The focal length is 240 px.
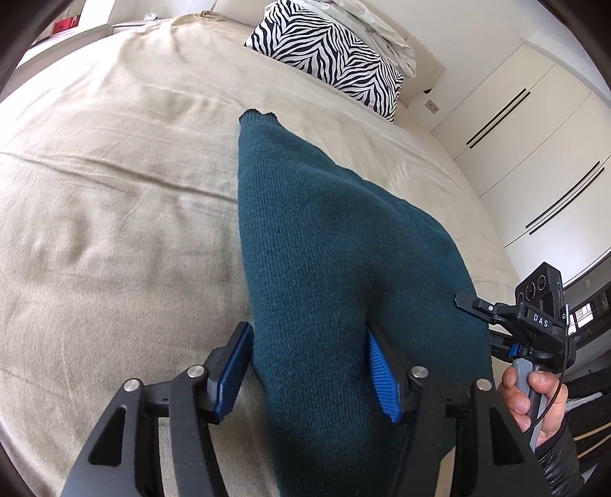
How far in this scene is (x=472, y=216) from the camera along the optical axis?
2.031ft

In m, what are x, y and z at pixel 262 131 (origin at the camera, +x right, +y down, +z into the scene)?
(-0.035, -0.107, 0.166)

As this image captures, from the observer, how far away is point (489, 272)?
0.441m

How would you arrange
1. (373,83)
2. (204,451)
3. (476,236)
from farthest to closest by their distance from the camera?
(373,83) > (476,236) > (204,451)

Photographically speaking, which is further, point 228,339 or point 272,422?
point 228,339

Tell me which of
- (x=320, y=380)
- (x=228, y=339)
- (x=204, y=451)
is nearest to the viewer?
(x=204, y=451)

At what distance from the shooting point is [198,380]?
6.6 centimetres

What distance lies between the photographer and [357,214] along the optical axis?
14.7 centimetres

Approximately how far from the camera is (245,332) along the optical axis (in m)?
0.099

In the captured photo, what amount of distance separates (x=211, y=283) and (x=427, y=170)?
0.618 metres

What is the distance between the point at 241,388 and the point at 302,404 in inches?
1.41

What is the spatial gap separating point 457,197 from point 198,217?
735 millimetres

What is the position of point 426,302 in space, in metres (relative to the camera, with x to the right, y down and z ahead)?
(0.086, 0.028, 0.150)

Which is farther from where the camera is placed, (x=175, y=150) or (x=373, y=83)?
(x=373, y=83)

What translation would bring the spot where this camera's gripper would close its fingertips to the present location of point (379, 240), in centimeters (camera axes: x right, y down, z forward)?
(4.7, -5.0, 1.4)

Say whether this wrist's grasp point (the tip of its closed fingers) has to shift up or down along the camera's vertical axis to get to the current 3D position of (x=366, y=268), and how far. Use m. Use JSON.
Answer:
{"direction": "up", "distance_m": 0.032}

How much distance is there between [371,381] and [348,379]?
0.043ft

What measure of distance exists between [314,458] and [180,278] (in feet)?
0.352

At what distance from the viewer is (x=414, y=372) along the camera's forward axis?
70 millimetres

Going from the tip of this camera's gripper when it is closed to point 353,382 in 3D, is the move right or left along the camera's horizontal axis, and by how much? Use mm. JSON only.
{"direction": "right", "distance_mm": 20}

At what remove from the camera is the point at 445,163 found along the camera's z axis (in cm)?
83.5

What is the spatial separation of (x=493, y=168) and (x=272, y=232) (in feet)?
7.301

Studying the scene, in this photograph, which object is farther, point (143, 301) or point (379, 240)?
point (379, 240)

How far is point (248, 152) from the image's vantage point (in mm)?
153

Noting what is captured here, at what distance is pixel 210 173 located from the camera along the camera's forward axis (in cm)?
15.5

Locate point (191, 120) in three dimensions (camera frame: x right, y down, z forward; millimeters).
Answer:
(-109, -136, 173)

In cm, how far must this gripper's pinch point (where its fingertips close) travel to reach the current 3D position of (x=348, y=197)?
8.7
